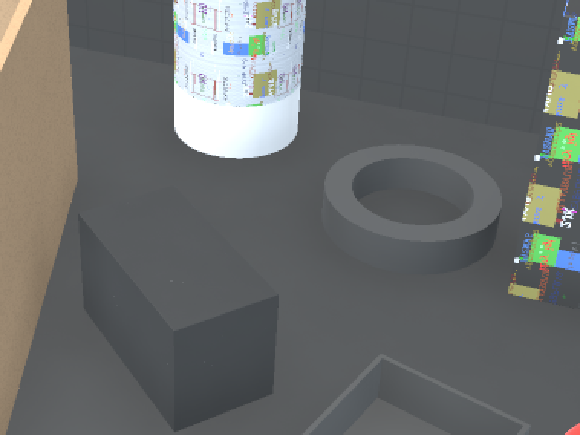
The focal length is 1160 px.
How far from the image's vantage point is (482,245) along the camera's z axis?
0.704m

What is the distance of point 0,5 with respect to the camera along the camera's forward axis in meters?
0.683

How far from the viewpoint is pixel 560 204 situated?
2.102 feet

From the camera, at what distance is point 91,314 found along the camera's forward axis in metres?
0.642

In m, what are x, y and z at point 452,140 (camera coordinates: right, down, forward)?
(0.115, -0.055, 0.826)

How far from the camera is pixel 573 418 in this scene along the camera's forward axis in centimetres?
60.1

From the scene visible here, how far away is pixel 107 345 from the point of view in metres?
0.627

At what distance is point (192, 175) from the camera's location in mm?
771

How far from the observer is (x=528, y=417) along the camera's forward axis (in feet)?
1.969

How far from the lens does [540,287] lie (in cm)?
67.4
